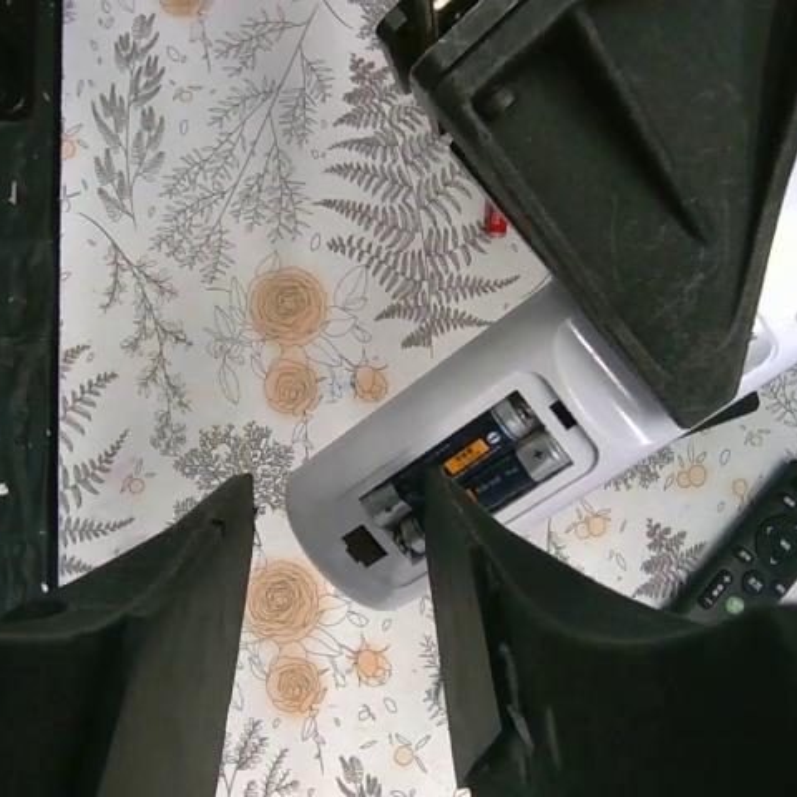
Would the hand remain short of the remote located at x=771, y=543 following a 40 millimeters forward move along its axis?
Yes
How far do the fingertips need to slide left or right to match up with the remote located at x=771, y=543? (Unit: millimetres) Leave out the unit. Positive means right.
212
